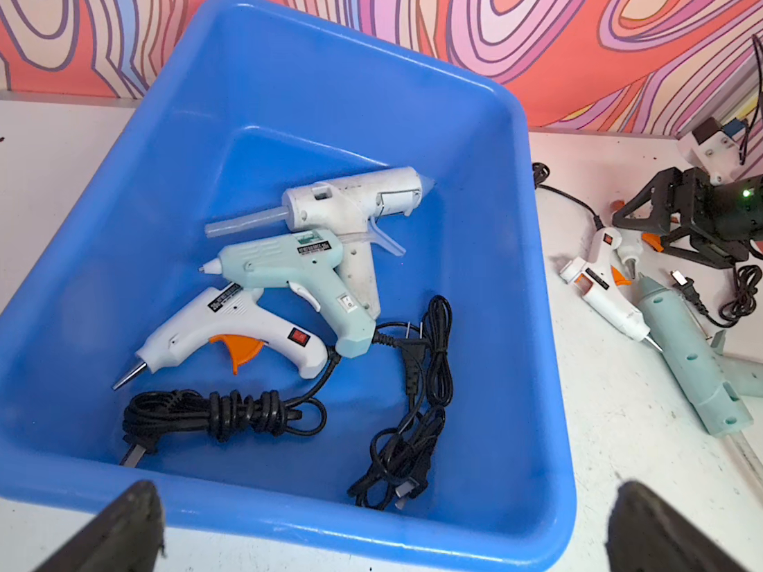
To measure how far the teal glue gun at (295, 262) is from the gripper, holding the tape's zero end at the teal glue gun, which way would the tape run as seen from the camera, right or left?
right
If I rotate the picture 270 degrees clockwise, is the gripper above or below the teal glue gun?
above
